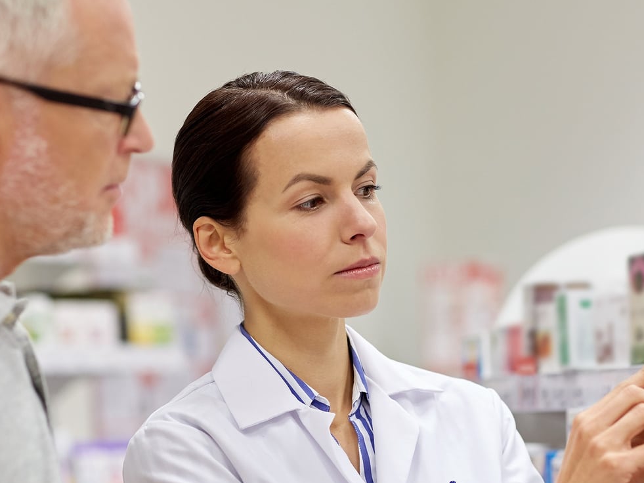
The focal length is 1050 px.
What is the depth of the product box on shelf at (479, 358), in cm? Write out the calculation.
Endpoints: (476, 333), (477, 381)
Actual size: about 13.7 cm
Apparent size = sqrt((477 - 476)^2 + (381 - 333)^2) = 48 px
Depth = focal length * actual size / apparent size = 1050 * 13.7 / 48 = 299.7 cm
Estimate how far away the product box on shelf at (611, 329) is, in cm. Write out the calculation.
Endpoints: (611, 292), (612, 367)
Actual size: about 18.7 cm
Apparent size = sqrt((612 - 611)^2 + (367 - 292)^2) = 75 px
Depth = focal length * actual size / apparent size = 1050 * 18.7 / 75 = 261.8 cm
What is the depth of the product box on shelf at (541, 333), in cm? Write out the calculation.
Endpoints: (543, 282), (542, 372)
Actual size: about 24.1 cm
Apparent size = sqrt((543 - 542)^2 + (372 - 282)^2) = 90 px
Depth = focal length * actual size / apparent size = 1050 * 24.1 / 90 = 281.2 cm
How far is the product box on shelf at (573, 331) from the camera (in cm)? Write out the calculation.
Endpoints: (574, 283), (577, 368)
Actual size: about 21.9 cm
Apparent size = sqrt((577 - 574)^2 + (368 - 283)^2) = 85 px
Depth = focal length * actual size / apparent size = 1050 * 21.9 / 85 = 270.5 cm
